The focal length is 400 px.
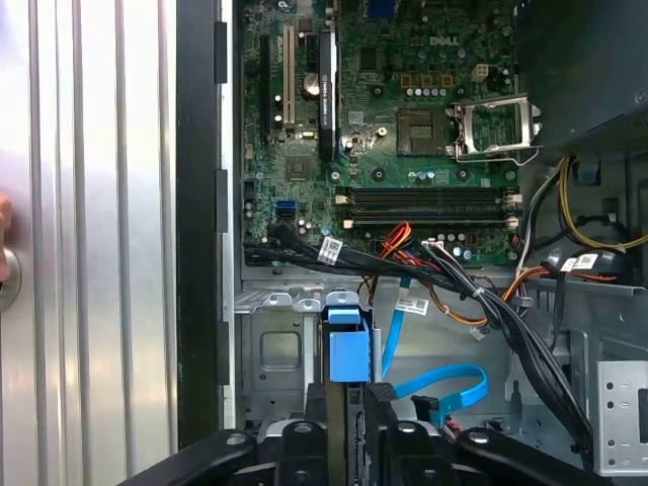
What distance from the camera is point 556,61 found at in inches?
12.26

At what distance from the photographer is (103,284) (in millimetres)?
367

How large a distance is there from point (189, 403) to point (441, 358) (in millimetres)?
250

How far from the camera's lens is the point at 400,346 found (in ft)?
1.212

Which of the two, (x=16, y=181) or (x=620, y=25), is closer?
(x=620, y=25)

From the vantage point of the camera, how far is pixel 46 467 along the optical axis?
0.363 metres

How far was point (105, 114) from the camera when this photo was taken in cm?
37.0

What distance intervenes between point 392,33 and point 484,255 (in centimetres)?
21.5

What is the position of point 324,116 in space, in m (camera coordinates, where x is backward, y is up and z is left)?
(-0.287, 0.093, -0.002)

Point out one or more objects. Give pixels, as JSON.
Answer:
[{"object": "blue cable", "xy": [474, 393]}]

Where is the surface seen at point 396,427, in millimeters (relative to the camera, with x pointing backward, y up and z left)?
(-115, -52, -22)

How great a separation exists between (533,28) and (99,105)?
15.52 inches

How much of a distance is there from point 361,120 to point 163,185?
0.191m

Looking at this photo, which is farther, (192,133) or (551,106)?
(551,106)

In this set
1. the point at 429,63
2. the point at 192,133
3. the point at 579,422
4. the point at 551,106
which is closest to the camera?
the point at 192,133

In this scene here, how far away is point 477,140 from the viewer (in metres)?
0.357

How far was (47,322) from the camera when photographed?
14.41 inches

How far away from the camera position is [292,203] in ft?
1.142
